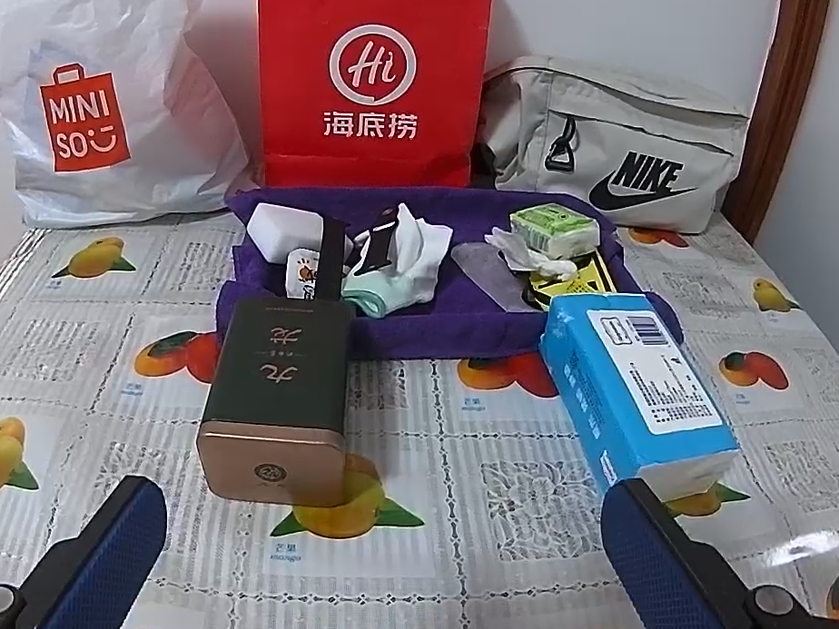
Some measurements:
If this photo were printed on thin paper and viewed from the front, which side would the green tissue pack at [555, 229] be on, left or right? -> Right.
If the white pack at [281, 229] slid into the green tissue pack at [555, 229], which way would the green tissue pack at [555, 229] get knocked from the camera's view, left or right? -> Right.
